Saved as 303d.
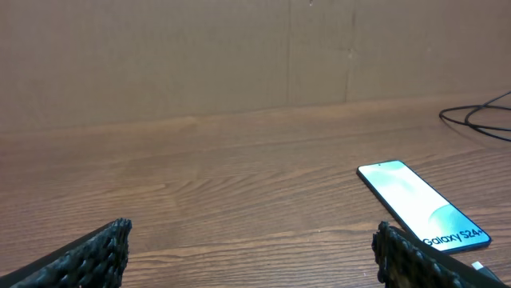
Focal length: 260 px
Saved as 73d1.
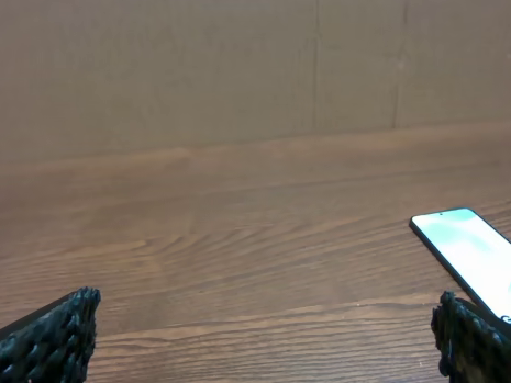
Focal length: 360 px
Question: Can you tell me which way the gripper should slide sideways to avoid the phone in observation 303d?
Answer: left

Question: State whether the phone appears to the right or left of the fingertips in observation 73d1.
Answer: right

